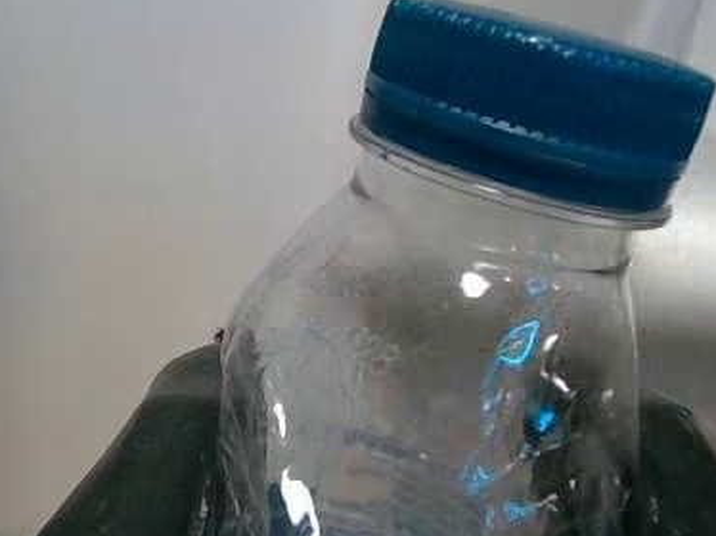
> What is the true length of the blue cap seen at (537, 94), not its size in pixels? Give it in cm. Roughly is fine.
3 centimetres
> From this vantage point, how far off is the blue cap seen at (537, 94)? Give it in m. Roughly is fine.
0.06 metres
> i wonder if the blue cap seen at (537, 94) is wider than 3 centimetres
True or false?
false
